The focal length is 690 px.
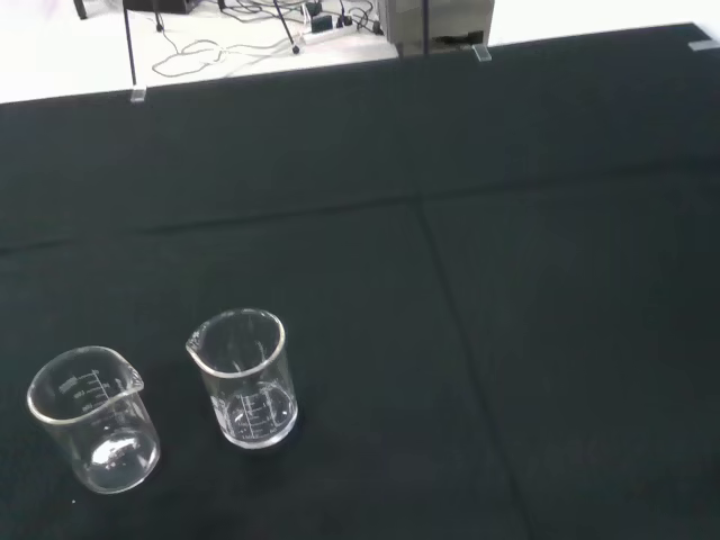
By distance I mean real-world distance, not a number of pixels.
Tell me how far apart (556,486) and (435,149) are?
455 mm

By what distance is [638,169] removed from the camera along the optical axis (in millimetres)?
786

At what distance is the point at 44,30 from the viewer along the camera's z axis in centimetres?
285.0

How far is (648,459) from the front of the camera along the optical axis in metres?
0.522

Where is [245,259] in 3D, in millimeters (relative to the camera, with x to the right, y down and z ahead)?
(-121, -12, 710)

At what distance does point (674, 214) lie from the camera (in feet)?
2.385

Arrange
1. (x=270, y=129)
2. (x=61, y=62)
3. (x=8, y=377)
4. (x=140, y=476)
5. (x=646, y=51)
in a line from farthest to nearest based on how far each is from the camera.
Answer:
(x=61, y=62) > (x=646, y=51) > (x=270, y=129) > (x=8, y=377) > (x=140, y=476)

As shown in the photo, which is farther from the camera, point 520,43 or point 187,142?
point 520,43

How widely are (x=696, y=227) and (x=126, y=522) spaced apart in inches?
23.51

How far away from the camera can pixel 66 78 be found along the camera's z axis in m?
2.533

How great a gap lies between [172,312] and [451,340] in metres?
0.266

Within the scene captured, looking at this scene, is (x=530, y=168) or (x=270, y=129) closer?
(x=530, y=168)

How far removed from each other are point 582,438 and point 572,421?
0.016 metres

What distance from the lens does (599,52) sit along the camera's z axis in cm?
99.6

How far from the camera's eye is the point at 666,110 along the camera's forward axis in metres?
0.874

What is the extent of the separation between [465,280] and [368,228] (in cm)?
12.7

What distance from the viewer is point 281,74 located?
99.7 centimetres

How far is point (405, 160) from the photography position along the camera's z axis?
0.825m

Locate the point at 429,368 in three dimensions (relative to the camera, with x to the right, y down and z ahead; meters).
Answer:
(0.057, 0.084, 0.593)

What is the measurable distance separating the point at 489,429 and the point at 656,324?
192 mm

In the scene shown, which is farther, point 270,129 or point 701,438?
point 270,129

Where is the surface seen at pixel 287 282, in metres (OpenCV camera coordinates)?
(-0.075, 0.012, 0.680)

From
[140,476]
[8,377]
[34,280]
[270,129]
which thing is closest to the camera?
[140,476]
